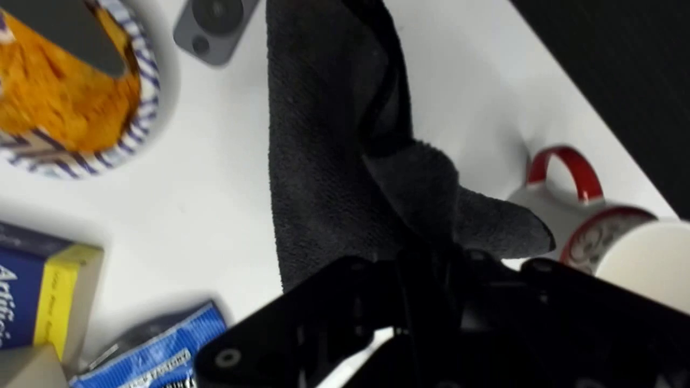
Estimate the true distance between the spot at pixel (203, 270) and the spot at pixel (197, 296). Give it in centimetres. about 2.9 cm
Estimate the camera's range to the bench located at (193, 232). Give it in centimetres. about 36.7 cm
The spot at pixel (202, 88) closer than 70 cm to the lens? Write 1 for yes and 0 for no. 1
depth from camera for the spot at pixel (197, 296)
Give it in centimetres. about 38.6 cm
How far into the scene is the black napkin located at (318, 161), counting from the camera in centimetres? about 17.2 cm
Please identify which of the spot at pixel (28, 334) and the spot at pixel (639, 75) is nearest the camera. the spot at pixel (28, 334)
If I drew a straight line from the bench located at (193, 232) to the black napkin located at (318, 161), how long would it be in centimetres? about 23.9 cm
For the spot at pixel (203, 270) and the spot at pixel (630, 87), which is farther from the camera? the spot at pixel (630, 87)
